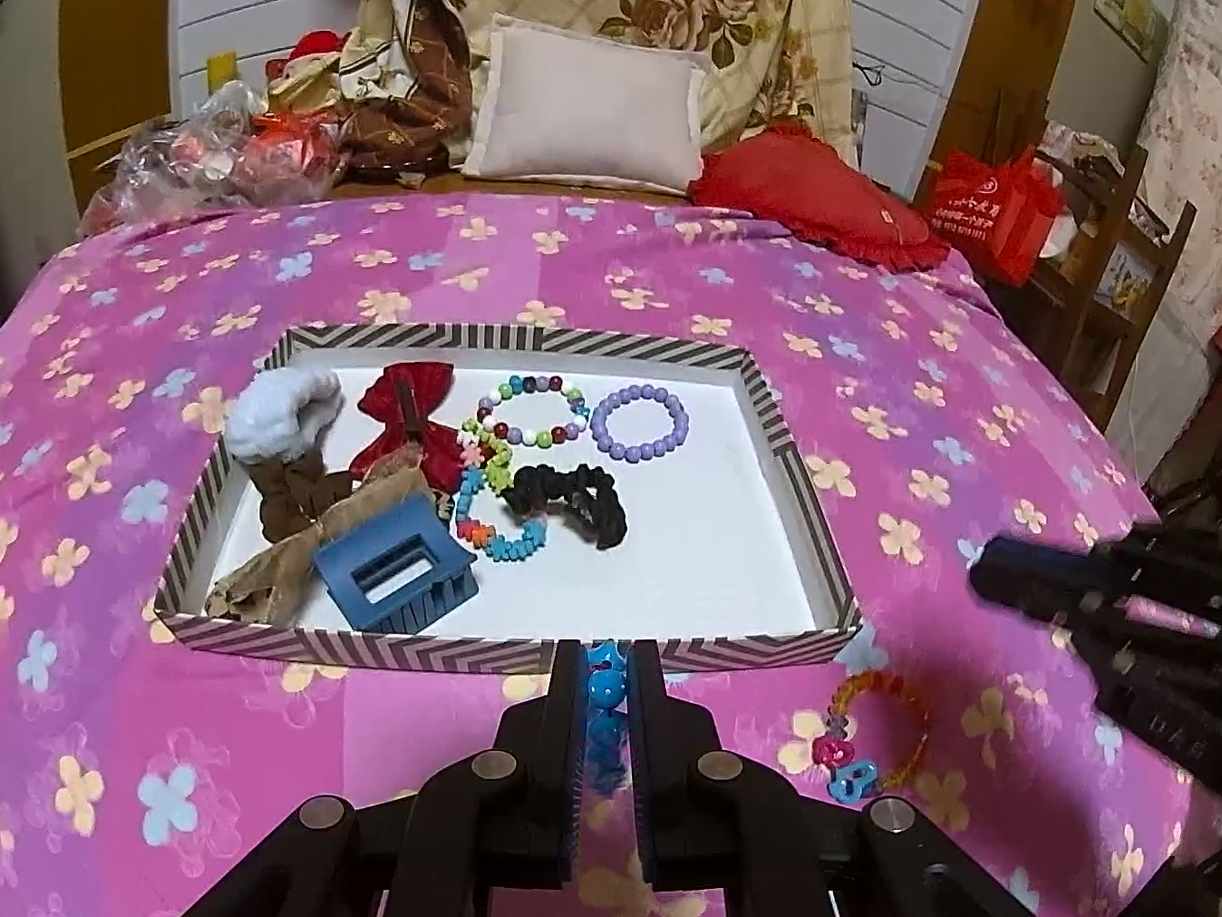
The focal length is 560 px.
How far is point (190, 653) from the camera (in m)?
0.211
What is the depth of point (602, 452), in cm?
33.7
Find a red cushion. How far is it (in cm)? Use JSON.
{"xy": [818, 195], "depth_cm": 70.4}
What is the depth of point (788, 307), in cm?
52.4
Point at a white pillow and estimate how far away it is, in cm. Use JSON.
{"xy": [586, 117], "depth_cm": 75.6}
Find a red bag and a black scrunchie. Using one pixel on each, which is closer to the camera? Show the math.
Red bag: pixel (999, 208), depth ≈ 88.3 cm
Black scrunchie: pixel (572, 500), depth ≈ 27.9 cm
Depths: 27.9 < 88.3
Answer: black scrunchie
